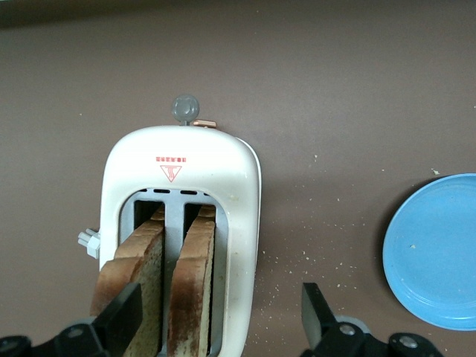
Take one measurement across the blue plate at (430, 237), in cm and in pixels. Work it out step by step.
Real span ≈ 17.6 cm
Opposite edges: (429, 184), (429, 322)
Apparent span = 322 − 184 = 138 px
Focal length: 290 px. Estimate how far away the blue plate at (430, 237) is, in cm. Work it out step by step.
Depth = focal length × real span / apparent span = 290 × 17.6 / 138 = 37.0 cm
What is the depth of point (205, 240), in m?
0.202
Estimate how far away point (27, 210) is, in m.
0.403
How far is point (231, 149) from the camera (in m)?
0.223
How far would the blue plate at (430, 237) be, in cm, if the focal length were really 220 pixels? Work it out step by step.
Depth = focal length × real span / apparent span = 220 × 17.6 / 138 = 28.1 cm
